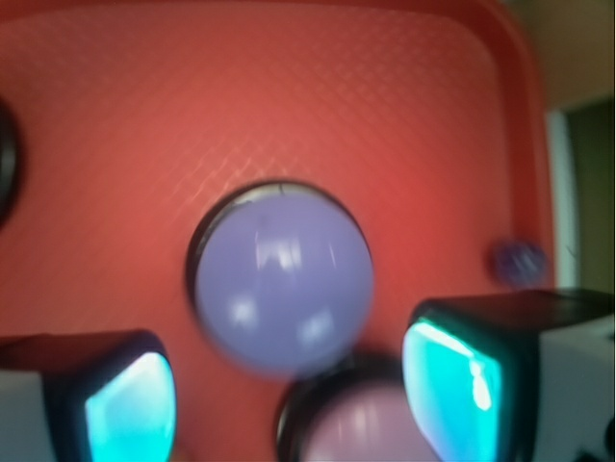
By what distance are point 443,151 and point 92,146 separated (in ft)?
0.584

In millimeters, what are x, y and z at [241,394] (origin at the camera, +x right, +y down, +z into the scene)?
(-26, 79, 156)

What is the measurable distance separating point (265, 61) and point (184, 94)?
0.043m

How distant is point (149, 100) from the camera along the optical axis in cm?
14.8

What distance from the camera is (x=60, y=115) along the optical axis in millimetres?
141

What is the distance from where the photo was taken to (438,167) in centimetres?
17.0

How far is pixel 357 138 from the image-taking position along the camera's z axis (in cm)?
16.4

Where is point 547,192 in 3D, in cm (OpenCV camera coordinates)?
(13.7, -2.3, 16.2)

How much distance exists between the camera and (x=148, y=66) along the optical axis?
0.147 meters

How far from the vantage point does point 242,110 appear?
0.154 m

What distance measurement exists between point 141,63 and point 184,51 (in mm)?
21

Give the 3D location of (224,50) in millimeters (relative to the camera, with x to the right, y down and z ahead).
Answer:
(-33, -91, 152)

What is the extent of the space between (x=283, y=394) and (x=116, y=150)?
144 millimetres

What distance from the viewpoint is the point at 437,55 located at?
0.550ft

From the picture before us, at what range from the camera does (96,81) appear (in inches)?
5.64

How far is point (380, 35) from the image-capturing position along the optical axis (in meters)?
0.163

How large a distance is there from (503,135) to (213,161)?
161 mm

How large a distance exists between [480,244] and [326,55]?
131mm
